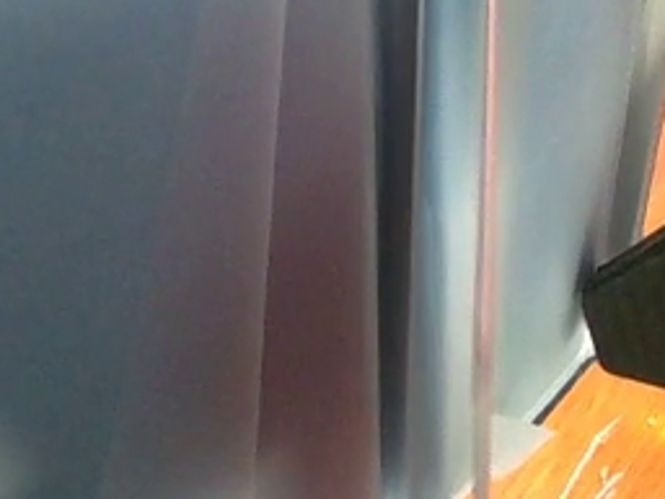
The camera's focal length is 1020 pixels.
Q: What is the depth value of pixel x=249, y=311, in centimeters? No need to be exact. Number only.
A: 9
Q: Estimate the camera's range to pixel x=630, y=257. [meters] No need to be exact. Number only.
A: 0.15
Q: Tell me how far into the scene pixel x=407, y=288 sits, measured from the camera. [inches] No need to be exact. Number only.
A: 4
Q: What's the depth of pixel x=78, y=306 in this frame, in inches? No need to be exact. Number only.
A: 3
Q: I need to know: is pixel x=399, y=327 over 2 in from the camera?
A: Yes.
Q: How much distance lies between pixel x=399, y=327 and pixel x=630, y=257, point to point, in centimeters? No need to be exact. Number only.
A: 5
